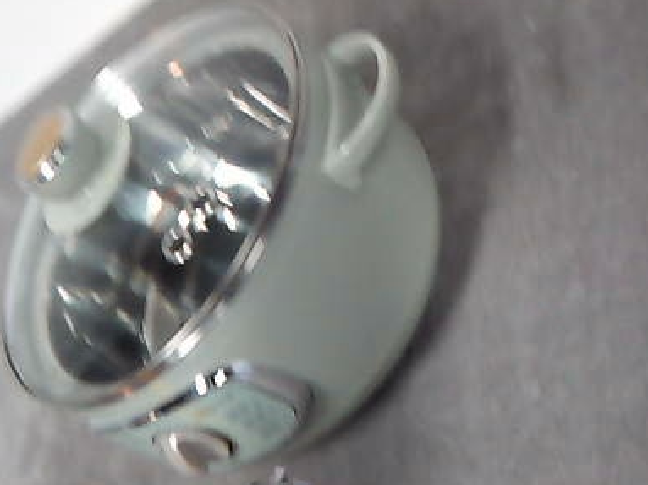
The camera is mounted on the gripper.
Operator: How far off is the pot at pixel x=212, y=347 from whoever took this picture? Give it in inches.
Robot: ~13.5 inches
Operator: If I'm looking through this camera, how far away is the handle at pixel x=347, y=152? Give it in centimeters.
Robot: ~33.5 centimeters
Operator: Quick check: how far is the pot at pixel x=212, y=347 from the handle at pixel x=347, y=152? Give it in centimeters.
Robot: ~10.5 centimeters
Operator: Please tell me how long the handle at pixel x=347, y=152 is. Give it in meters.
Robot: ~0.069 meters
